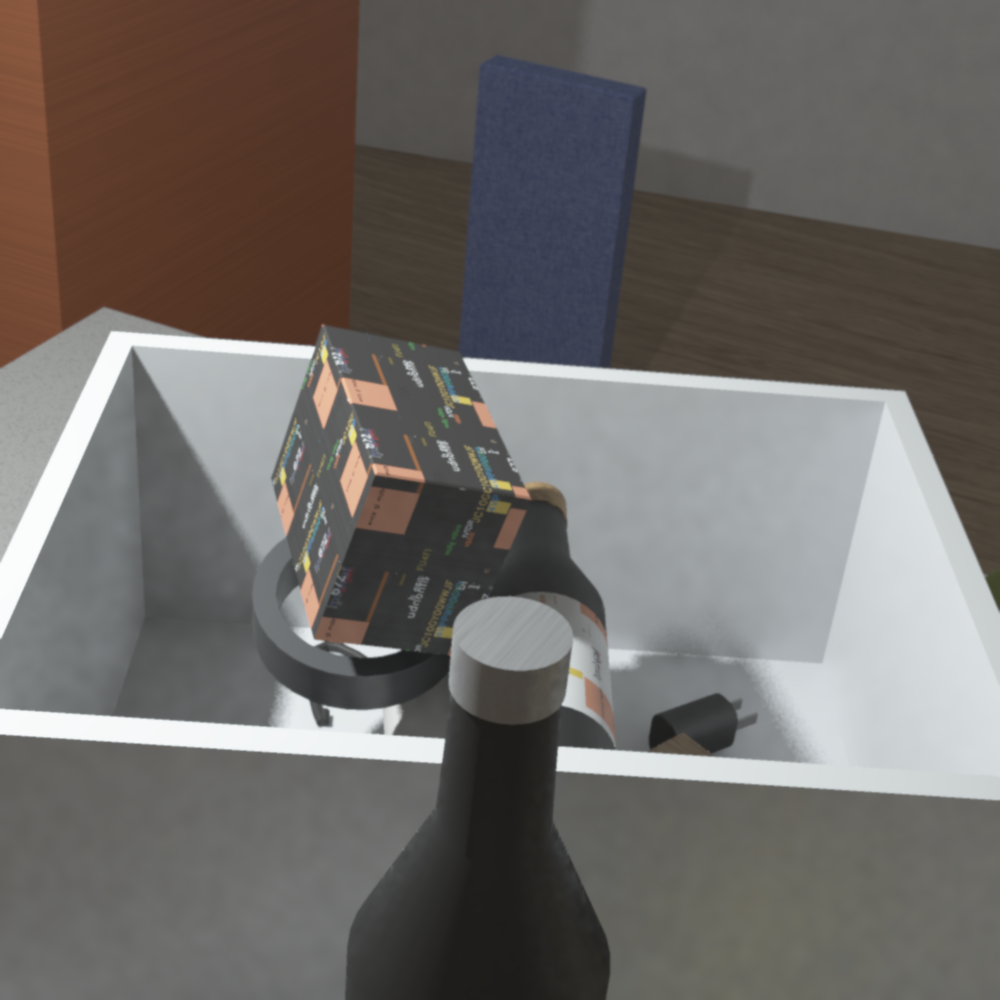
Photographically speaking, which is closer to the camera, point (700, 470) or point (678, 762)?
point (678, 762)

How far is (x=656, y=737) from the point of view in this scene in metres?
0.802

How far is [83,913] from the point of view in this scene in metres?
0.589

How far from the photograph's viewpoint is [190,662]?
84.4 cm

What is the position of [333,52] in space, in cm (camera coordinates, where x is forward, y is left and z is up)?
(185.4, 19.4, 52.1)

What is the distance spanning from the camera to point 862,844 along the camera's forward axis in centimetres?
56.6

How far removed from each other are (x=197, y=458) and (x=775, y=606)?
12.55 inches

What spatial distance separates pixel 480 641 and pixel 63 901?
272 millimetres

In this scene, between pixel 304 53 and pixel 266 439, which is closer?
pixel 266 439

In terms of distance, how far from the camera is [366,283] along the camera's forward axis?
11.310ft

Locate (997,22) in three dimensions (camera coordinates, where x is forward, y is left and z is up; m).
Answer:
(3.632, -1.134, 1.088)

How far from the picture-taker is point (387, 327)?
3279 millimetres

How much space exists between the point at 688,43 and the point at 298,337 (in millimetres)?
2160

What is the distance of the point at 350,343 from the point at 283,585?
120 millimetres

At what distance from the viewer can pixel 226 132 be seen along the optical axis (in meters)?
1.695

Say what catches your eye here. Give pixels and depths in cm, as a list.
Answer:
- box (393, 492): 62.3 cm

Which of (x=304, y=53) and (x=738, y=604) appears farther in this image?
(x=304, y=53)

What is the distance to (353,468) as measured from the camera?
64.1 centimetres
